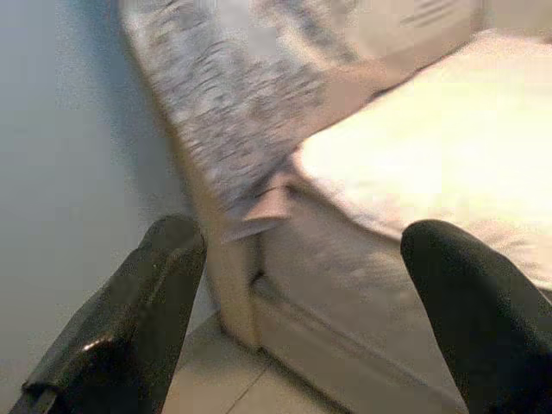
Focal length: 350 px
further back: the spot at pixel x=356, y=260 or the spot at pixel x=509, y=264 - the spot at pixel x=356, y=260
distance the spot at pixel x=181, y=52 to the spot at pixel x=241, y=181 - 20 cm
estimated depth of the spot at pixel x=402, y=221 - 47 cm
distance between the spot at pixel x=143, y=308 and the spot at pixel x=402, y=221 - 44 cm
